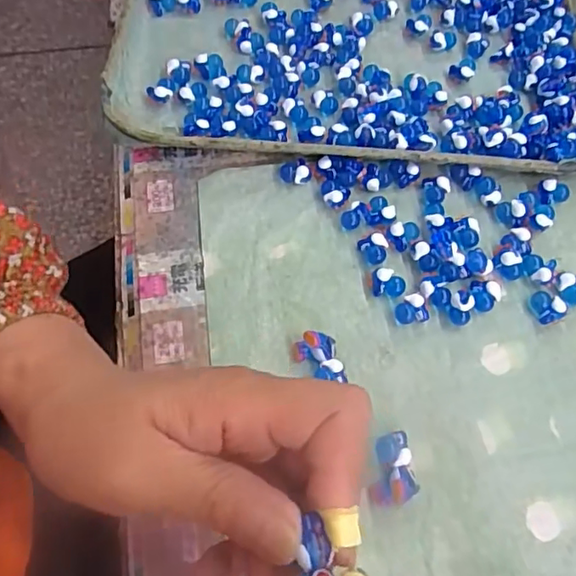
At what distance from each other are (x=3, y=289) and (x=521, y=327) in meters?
0.269

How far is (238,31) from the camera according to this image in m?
0.383

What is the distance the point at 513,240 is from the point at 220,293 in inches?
7.00

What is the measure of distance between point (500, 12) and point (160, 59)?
0.252 m

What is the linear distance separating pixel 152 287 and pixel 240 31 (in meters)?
0.196

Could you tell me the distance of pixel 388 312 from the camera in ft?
1.056

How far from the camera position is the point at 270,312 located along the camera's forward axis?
0.320 m

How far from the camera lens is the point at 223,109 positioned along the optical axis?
0.357 meters

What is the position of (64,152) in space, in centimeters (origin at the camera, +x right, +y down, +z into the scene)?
(-51.5, -31.4, 126.9)

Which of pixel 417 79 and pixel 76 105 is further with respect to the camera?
pixel 76 105

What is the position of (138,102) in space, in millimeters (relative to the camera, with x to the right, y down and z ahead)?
(-100, -125, 365)

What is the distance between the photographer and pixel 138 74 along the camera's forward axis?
0.370m

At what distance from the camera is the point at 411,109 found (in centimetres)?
36.1

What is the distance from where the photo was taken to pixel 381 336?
315 millimetres

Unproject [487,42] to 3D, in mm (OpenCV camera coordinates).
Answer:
(146, -180, 386)

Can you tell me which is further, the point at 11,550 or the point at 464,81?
the point at 464,81

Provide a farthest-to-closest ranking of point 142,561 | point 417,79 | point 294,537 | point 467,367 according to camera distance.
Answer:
point 417,79 > point 467,367 > point 142,561 > point 294,537

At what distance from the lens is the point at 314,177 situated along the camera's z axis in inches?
13.68

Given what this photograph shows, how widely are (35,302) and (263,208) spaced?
14.6cm

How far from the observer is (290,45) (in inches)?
14.87

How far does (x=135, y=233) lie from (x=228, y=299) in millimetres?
73

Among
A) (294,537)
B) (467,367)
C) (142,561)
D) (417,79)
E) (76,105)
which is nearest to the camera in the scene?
(294,537)

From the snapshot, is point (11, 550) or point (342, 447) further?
point (11, 550)
